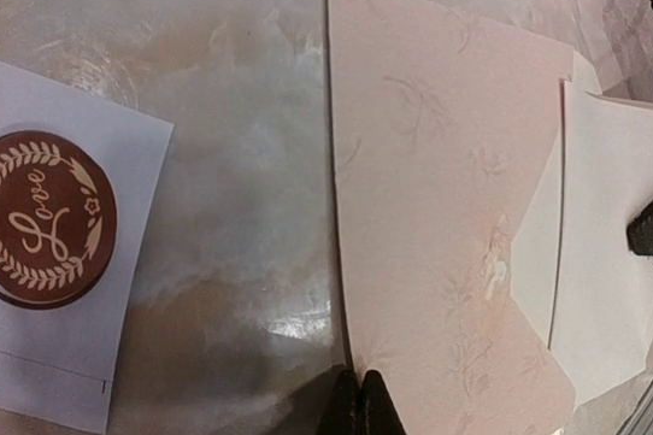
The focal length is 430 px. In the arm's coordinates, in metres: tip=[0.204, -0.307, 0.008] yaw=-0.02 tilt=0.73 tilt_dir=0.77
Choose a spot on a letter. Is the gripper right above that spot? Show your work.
Letter: pixel (623, 248)
Spot straight below the gripper: (352, 382)
Gap right in the picture ≈ 0.145 m
Gap up in the picture ≈ 0.017 m
Picture right, in the arm's axes = (cos(yaw), sin(yaw)) = (cos(-0.02), sin(-0.02)) = (1.000, -0.020)
Picture up, in the arm's axes = (-sin(yaw), cos(yaw)) = (0.020, 1.000)
Move = gap right × picture right + gap up × picture up = 0.145 × (1.000, -0.020) + 0.017 × (0.020, 1.000) = (0.145, 0.014) m
Target = tip + move = (0.204, -0.307) + (0.145, 0.014) = (0.349, -0.293) m
Distance to move = √(0.145² + 0.014²) = 0.146 m
Lined up (within 0.02 m)? 0.146 ≥ 0.02, so no
